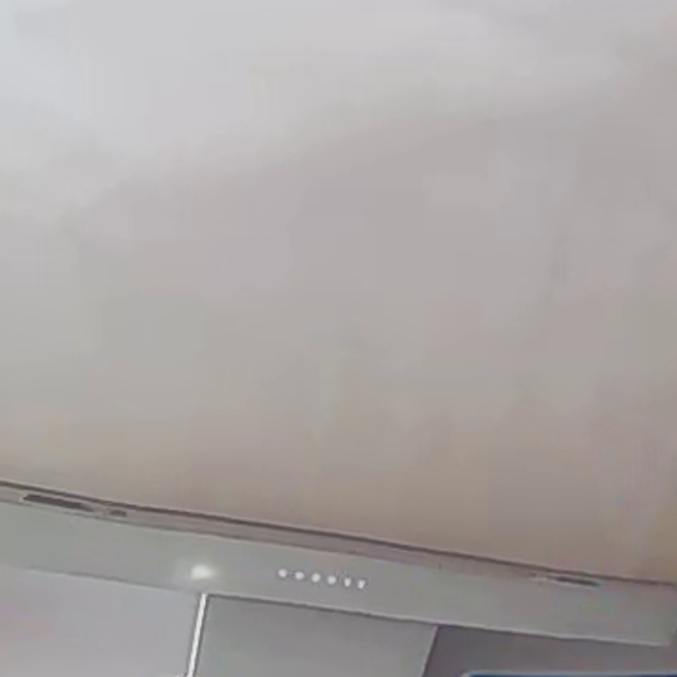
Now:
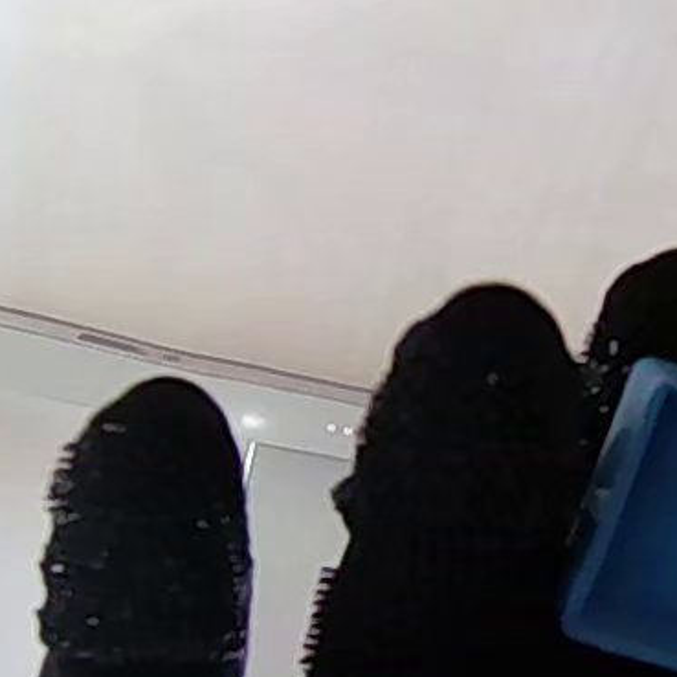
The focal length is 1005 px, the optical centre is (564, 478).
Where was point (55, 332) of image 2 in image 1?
[2, 495]
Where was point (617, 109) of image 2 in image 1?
[532, 243]
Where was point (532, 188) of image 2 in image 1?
[459, 323]
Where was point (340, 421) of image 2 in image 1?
[291, 565]
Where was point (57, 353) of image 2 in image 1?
[4, 516]
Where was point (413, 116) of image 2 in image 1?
[339, 263]
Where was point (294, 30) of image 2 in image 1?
[219, 191]
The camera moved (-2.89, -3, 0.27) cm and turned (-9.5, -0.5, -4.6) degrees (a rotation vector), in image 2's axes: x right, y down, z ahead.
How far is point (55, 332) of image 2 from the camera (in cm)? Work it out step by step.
Same point in image 1: (2, 495)
Lens distortion: small
With the camera's turn undone = (2, 495) rotated by (9.5, 0.5, 4.6) degrees = (12, 282)
Disparity in y = 282 − 332 = -50 px
Pixels from centre = 282 − 478 = -196 px
Depth = (focal length × move down − pixels from centre × move ahead) ÷ disparity = (1005 × (-3) − (-196) × 0.27) ÷ (-50) = (-3015 − (-52.92)) ÷ (-50) = -2962.08 ÷ (-50) = 59.2 cm
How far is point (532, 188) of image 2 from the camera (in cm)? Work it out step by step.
Same point in image 1: (459, 323)
Lens distortion: small
With the camera's turn undone = (459, 323) rotated by (9.5, 0.5, 4.6) degrees = (484, 139)
Disparity in y = 139 − 188 = -49 px
Pixels from centre = 139 − 478 = -339 px
Depth = (focal length × move down − pixels from centre × move ahead) ÷ disparity = (1005 × (-3) − (-339) × 0.27) ÷ (-49) = (-3015 − (-91.53)) ÷ (-49) = -2923.47 ÷ (-49) = 59.7 cm
